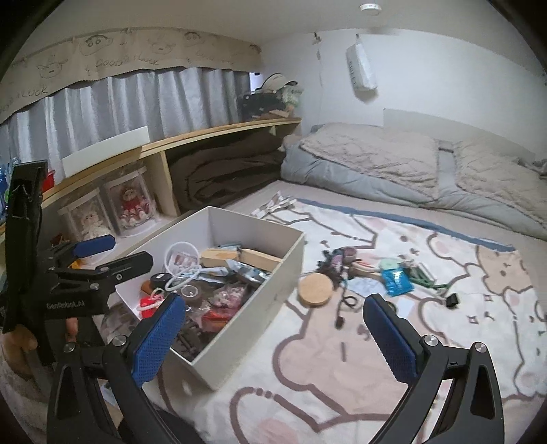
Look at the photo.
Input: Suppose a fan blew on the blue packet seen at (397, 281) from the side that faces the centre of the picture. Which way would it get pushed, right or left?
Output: Right.
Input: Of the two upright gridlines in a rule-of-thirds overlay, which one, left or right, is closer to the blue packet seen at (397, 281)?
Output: Right.
